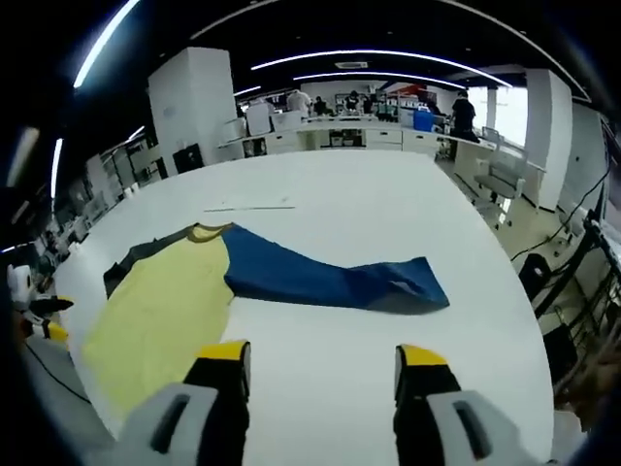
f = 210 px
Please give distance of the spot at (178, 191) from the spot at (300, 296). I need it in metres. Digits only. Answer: 0.88
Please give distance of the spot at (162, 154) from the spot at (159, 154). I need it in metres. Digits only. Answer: 0.15
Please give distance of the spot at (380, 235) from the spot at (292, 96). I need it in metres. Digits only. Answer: 4.05
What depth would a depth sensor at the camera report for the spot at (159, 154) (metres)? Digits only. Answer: 2.15
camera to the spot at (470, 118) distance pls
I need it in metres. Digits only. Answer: 2.51
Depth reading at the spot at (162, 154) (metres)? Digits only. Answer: 2.09
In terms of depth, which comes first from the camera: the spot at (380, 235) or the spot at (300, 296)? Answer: spot at (300, 296)
